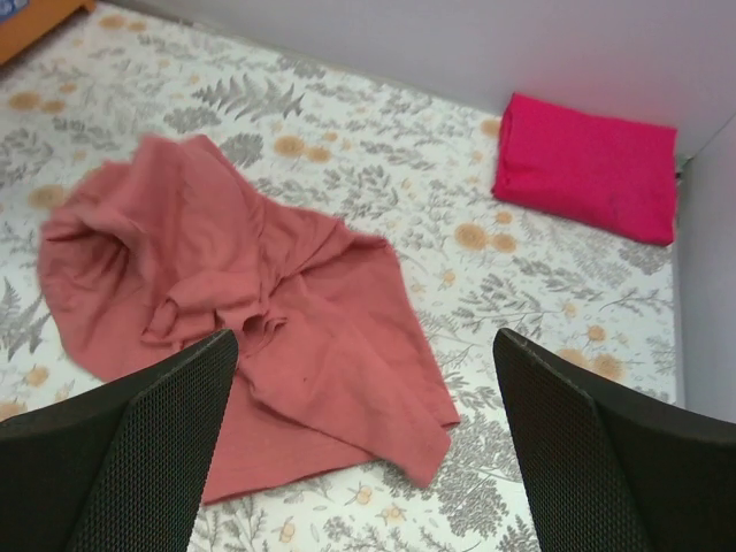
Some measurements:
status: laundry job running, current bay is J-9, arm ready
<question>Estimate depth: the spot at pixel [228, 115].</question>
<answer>61.1 cm</answer>
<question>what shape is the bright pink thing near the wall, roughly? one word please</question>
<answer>rectangle</answer>
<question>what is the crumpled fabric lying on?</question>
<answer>it's lying on a white surface with a floral and leaf pattern.</answer>
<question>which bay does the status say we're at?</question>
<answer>the status says the current bay is J-9.</answer>
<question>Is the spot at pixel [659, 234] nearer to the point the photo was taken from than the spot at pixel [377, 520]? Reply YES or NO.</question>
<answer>NO</answer>
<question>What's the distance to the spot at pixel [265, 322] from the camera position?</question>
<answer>43.5 cm</answer>
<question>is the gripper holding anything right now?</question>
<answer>no, its jaws are open and there's nothing held between them.</answer>
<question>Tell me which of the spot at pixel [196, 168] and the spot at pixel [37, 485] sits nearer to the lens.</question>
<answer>the spot at pixel [37, 485]</answer>
